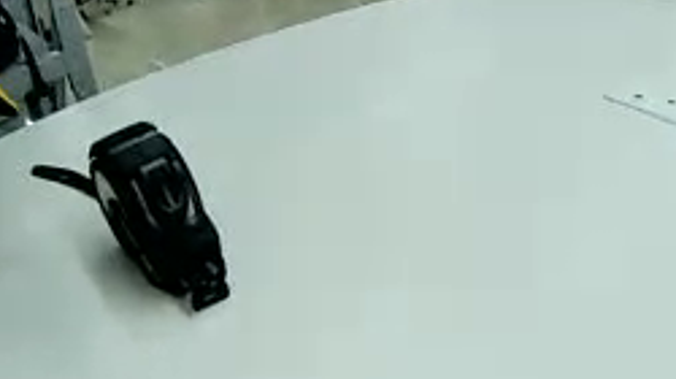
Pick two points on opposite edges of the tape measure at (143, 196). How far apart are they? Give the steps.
True size ≈ 10.4 cm
Edges: (91, 147), (226, 273)
Apparent size = sqrt((226 - 91)^2 + (273 - 147)^2) = 185 px
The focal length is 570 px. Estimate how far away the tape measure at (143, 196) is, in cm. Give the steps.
Distance = focal length * true size / apparent size = 570 * 10.4 / 185 = 32.0 cm
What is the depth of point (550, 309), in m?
0.279
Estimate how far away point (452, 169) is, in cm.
40.1
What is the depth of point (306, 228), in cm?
35.9
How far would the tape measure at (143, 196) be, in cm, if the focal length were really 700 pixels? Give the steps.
Distance = focal length * true size / apparent size = 700 * 10.4 / 185 = 39.4 cm
